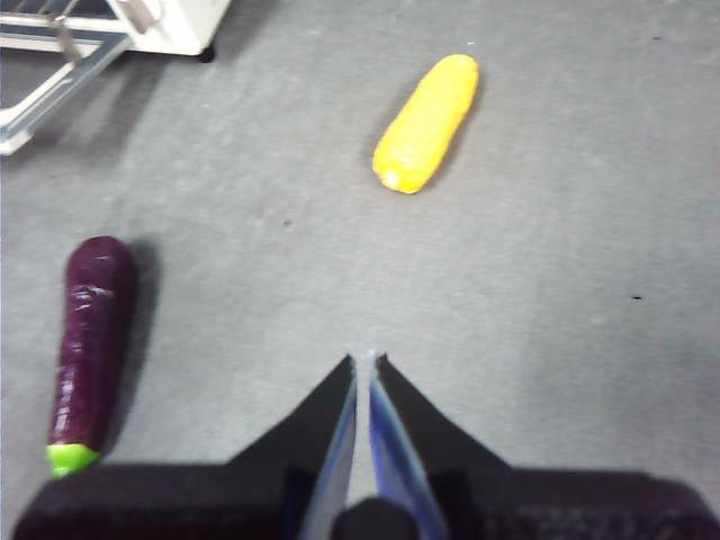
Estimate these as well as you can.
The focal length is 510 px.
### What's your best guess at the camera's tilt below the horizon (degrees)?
roughly 63°

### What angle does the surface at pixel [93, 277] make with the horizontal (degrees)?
roughly 19°

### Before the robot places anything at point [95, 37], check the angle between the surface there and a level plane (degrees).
roughly 1°

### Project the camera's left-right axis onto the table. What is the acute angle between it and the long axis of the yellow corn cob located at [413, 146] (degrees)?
roughly 59°

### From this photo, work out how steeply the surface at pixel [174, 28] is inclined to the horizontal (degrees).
roughly 87°

